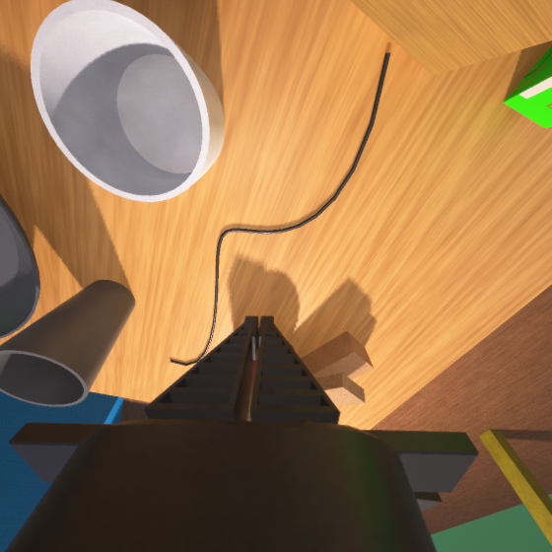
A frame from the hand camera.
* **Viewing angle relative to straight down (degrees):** 33 degrees
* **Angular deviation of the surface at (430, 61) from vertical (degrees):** 0 degrees
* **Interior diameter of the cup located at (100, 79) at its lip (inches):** 3.1 in
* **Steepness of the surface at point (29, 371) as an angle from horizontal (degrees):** 84 degrees
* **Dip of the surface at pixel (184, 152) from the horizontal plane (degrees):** 0 degrees
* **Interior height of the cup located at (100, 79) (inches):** 2.6 in
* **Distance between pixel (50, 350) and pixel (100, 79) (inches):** 7.4 in
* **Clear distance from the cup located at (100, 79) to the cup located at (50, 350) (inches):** 4.9 in
